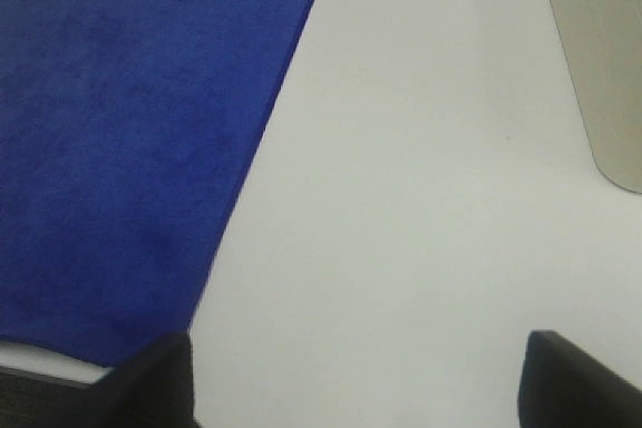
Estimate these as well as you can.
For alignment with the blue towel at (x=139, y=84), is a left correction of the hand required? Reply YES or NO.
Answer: YES.
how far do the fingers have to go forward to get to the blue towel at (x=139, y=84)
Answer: 362 mm.
